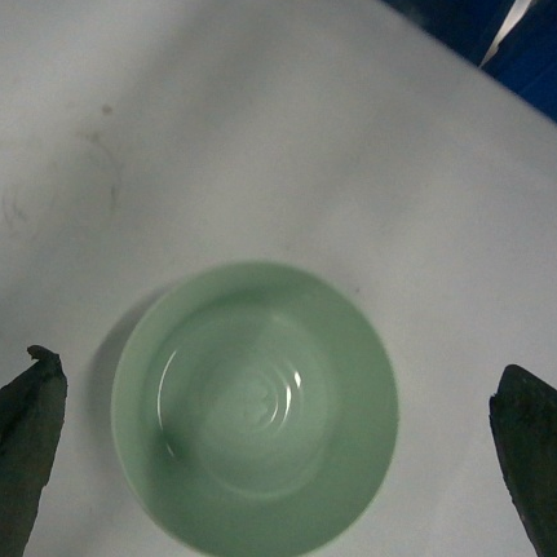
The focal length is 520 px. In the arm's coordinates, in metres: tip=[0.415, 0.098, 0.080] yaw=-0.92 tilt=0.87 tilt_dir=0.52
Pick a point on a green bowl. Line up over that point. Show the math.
Green bowl: pixel (253, 406)
Going straight down, the gripper lands at: (209, 410)
Offset right in the picture ≈ 0.022 m
Offset up in the picture ≈ 0.003 m
Picture right, in the arm's axes = (cos(yaw), sin(yaw)) = (cos(-0.92), sin(-0.92)) = (0.606, -0.796)
Picture up, in the arm's axes = (-sin(yaw), cos(yaw)) = (0.796, 0.606)
Move = offset right * picture right + offset up * picture up = 0.022 * (0.606, -0.796) + 0.003 * (0.796, 0.606) = (0.016, -0.016) m
Target = tip + move = (0.415, 0.098) + (0.016, -0.016) = (0.431, 0.082) m
Distance to move = sqrt(0.016^2 + (-0.016)^2) = 0.023 m
Already lined up (within 0.02 m)? 0.023 >= 0.02, so no
